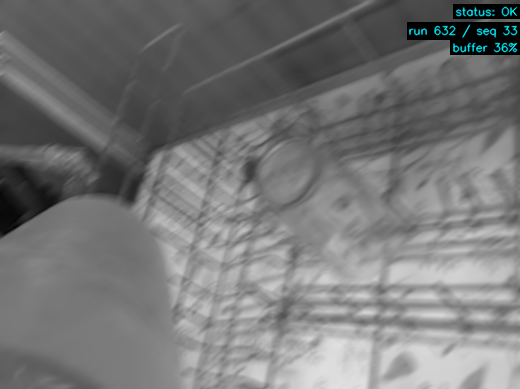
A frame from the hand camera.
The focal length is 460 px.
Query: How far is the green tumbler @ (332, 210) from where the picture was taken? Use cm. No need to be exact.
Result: 36 cm
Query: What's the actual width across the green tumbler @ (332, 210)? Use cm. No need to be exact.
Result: 7 cm
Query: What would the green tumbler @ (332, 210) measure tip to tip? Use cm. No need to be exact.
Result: 15 cm
